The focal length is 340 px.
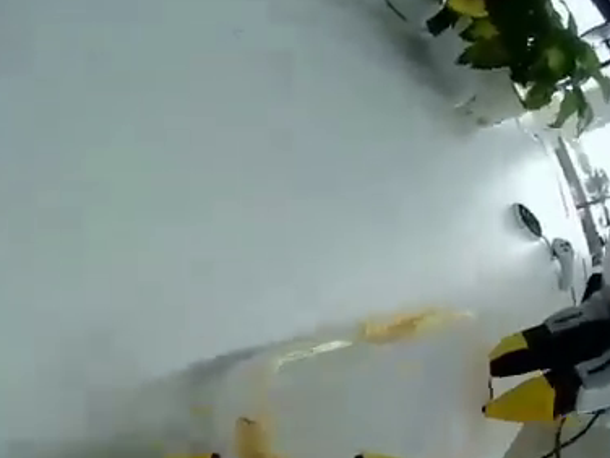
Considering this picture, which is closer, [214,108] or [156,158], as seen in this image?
[156,158]

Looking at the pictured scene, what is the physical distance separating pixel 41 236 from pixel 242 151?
0.473 feet

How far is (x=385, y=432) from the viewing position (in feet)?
0.711

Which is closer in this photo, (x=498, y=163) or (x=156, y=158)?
(x=156, y=158)

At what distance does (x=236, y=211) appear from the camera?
8.60 inches

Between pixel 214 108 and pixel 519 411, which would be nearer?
pixel 519 411

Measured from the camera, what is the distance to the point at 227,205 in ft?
0.711

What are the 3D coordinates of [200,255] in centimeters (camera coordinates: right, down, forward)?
(-6.1, 1.5, 19.5)

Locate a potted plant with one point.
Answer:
(505,0)

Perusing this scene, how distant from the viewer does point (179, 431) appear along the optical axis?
149 millimetres

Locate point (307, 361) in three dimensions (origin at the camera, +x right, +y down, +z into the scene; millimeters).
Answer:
(2, 83, 205)

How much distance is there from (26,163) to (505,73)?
23.98 inches

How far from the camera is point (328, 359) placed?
21.4cm

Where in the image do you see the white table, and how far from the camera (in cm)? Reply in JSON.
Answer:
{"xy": [99, 138], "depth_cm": 18.3}

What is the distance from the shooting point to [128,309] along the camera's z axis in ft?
0.528

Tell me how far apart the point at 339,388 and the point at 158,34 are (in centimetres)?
30.9

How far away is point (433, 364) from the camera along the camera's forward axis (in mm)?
271

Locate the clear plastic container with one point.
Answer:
[375,390]

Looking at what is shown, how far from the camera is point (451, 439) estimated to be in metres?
0.254

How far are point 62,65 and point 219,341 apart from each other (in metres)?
0.226
